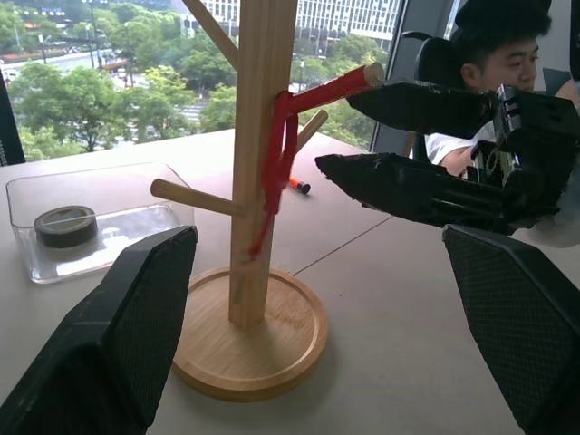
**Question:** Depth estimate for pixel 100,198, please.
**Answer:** 44.6 centimetres

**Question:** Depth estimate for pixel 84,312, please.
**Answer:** 6.0 centimetres

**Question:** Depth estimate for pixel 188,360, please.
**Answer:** 24.7 centimetres

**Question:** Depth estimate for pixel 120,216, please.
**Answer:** 41.6 centimetres

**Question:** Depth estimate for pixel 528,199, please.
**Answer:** 15.5 centimetres

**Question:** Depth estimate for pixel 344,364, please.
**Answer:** 27.3 centimetres

